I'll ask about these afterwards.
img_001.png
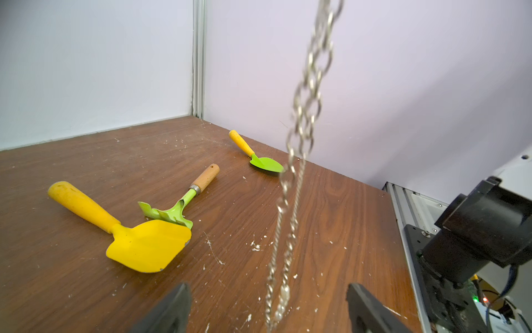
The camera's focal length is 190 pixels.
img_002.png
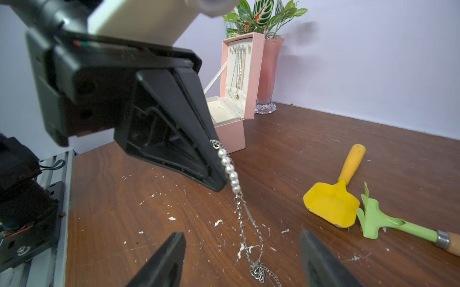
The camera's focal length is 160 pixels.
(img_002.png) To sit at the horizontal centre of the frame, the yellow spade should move left.
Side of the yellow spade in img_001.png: left.
